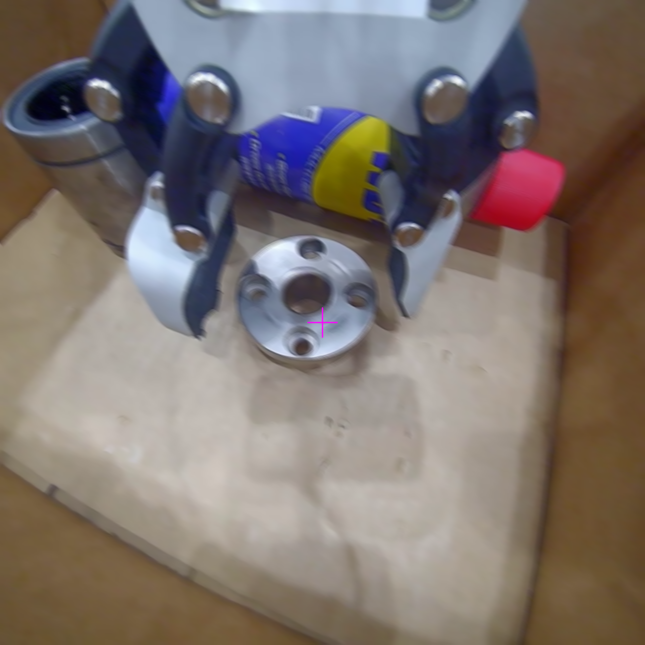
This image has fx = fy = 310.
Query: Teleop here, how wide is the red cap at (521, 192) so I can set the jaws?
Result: Approximately 2.7 centimeters
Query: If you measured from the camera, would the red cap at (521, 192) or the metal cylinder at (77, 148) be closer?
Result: The metal cylinder
